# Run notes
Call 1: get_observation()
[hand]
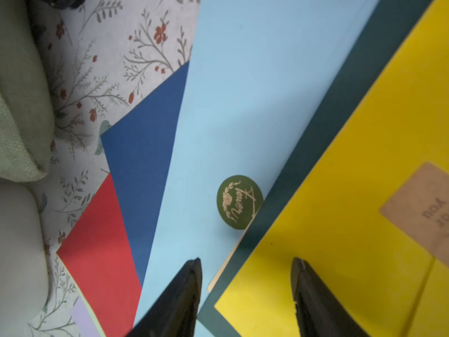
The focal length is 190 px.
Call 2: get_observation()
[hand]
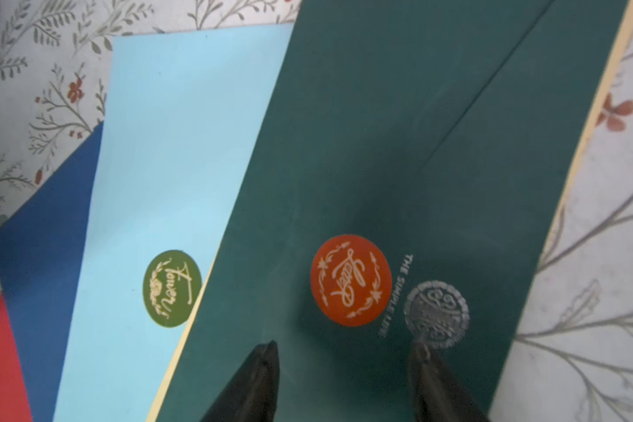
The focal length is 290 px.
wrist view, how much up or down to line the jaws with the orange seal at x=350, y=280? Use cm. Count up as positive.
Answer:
1.3
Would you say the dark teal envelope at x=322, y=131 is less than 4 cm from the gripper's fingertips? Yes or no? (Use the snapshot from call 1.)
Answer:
no
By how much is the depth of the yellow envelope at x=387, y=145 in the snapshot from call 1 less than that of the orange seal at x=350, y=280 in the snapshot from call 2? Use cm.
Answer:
2.7
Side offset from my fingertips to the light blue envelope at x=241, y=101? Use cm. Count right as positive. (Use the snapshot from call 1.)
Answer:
-0.4
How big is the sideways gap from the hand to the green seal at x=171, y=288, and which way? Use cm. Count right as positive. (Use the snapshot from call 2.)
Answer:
-7.9
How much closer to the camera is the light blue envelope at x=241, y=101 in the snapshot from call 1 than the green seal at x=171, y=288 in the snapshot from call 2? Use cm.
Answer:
2.3
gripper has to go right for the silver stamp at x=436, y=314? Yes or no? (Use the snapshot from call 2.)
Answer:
yes
